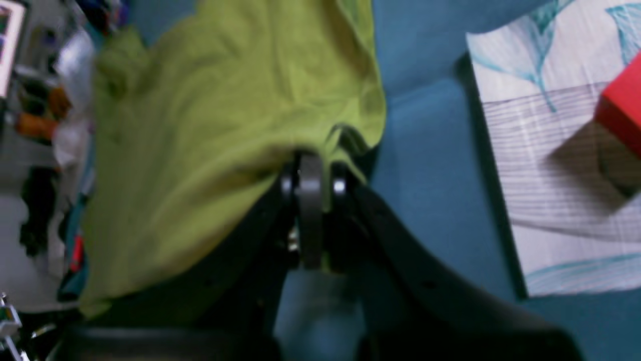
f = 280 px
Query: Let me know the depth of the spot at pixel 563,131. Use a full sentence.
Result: By my estimate, the spot at pixel 563,131 is 11.5 cm from the camera.
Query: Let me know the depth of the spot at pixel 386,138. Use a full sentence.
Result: By my estimate, the spot at pixel 386,138 is 16.3 cm from the camera.
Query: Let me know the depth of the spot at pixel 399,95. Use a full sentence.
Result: By my estimate, the spot at pixel 399,95 is 16.1 cm from the camera.
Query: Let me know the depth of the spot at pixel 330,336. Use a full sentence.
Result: By my estimate, the spot at pixel 330,336 is 16.9 cm from the camera.
